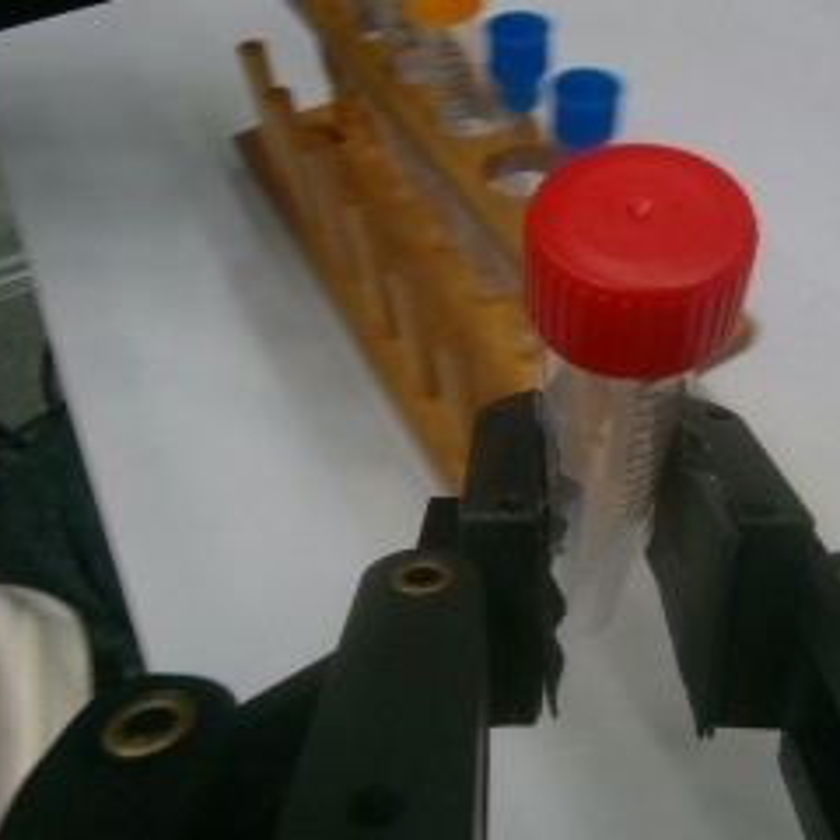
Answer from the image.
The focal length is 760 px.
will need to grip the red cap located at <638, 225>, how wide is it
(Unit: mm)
16 millimeters
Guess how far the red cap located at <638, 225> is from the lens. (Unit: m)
0.056 meters
